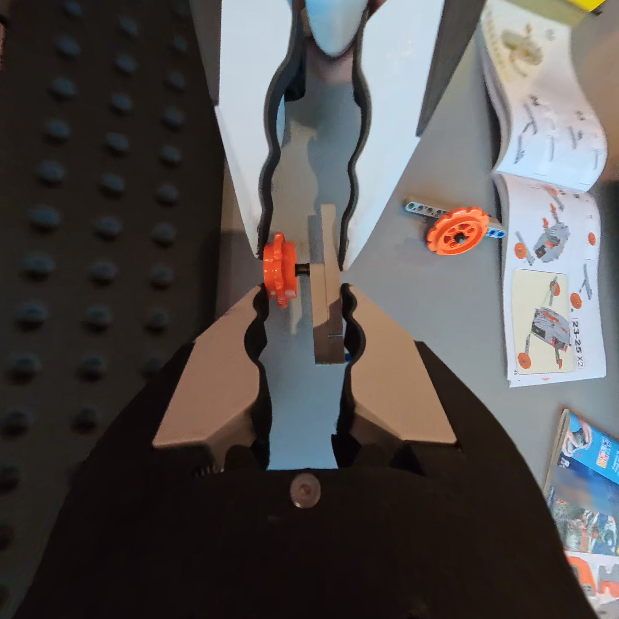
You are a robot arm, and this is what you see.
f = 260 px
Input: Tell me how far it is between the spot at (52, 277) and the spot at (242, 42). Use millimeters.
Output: 122
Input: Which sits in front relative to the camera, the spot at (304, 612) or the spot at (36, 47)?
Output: spot at (304, 612)
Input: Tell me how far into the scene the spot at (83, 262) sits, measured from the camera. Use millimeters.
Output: 118
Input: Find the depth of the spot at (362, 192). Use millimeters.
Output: 111
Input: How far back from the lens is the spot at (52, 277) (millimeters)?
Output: 115
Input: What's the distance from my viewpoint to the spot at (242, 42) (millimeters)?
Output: 91
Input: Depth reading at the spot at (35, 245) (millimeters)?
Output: 114
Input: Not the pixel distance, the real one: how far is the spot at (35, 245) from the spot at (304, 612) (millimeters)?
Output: 159
